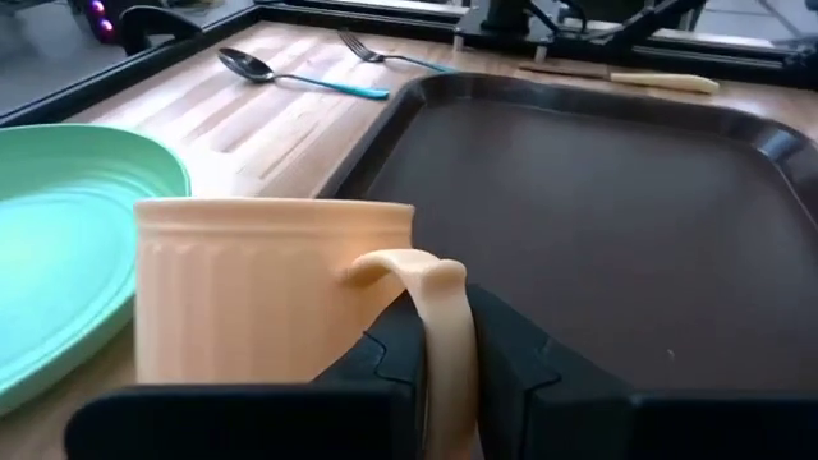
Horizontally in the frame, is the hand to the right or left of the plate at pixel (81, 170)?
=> right
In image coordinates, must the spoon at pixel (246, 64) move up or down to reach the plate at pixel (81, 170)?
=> down
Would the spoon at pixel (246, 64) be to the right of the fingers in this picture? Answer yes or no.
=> No
